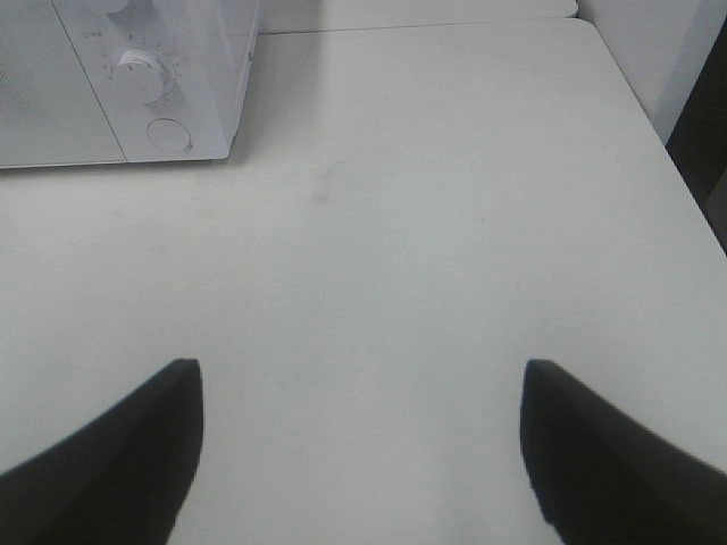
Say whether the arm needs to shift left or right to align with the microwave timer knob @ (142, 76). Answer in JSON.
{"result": "left"}
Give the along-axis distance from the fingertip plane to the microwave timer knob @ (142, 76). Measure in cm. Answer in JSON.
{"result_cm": 34.8}
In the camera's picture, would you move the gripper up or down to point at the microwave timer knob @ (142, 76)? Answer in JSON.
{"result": "up"}
